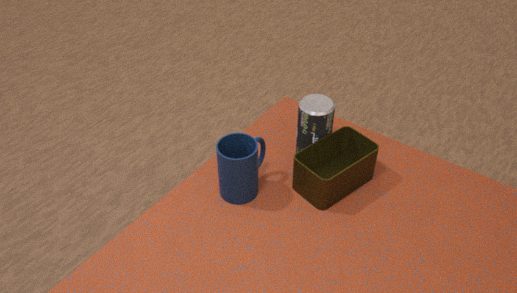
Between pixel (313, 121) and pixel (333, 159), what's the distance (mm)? 113
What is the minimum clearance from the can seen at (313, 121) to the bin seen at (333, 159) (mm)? 4
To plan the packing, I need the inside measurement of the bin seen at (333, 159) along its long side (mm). 137
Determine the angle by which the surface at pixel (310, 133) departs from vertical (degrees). 0
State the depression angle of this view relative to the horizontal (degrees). 40
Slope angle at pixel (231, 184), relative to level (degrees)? 90
